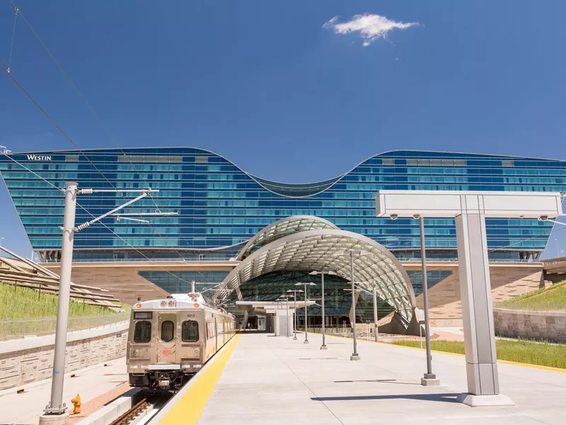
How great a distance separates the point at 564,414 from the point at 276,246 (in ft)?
168

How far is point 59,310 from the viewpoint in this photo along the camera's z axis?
36.5ft

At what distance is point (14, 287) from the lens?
89.4ft

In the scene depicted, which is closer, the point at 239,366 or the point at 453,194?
the point at 453,194

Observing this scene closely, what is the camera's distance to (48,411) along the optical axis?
10461mm

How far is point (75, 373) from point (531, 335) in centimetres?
3918

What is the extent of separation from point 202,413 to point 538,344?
30.2m

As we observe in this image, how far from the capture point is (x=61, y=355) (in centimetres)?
1109

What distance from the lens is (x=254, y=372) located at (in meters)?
18.2

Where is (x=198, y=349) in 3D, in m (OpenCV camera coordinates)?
(-3.01, 4.87, 17.30)

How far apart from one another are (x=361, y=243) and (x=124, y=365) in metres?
37.7

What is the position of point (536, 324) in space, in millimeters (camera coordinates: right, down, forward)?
(22553, 9908, 43250)

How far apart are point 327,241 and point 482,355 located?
170 feet

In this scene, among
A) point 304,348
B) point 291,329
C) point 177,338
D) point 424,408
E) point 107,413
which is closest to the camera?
point 424,408

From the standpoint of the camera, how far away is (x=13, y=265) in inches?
1219

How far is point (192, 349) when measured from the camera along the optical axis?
17250 millimetres

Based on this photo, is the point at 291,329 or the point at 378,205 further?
the point at 291,329

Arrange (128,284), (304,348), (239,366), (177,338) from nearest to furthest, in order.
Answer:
1. (177,338)
2. (239,366)
3. (304,348)
4. (128,284)

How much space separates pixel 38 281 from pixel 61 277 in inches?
770

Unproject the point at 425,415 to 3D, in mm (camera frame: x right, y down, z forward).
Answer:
(2688, 3822, 9172)

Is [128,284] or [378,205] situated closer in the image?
[378,205]

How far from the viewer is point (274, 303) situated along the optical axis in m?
67.4

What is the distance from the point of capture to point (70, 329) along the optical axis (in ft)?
74.8
